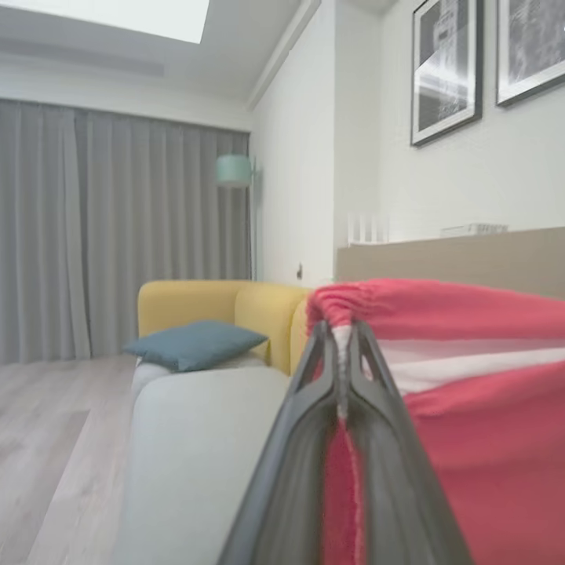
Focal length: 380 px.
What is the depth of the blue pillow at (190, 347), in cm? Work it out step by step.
True size ≈ 50.6 cm
Edge pixels: (142, 360), (254, 332)
Size in the image = √((254 − 142)² + (360 − 332)²) = 115 px
Depth = focal length × true size ÷ size in the image = 380 × 50.6 ÷ 115 = 167.2 cm
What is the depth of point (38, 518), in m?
1.14
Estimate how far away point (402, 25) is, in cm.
188.1
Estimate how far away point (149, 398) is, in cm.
126.8
